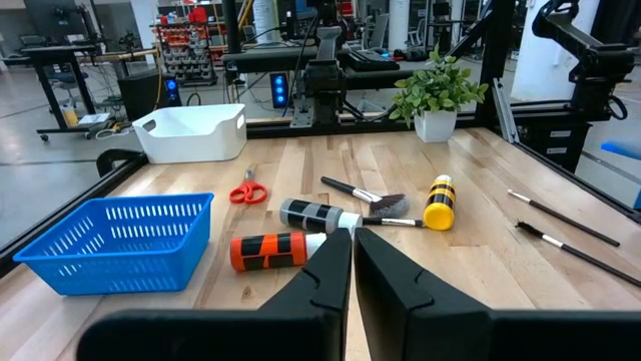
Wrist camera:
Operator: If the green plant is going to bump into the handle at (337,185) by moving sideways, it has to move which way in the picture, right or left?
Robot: left
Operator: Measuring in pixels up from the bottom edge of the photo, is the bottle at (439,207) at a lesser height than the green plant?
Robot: yes
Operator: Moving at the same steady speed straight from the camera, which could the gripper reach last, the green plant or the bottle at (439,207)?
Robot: the green plant
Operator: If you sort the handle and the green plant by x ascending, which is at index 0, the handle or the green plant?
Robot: the handle
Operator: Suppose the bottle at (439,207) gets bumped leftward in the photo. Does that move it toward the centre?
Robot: yes
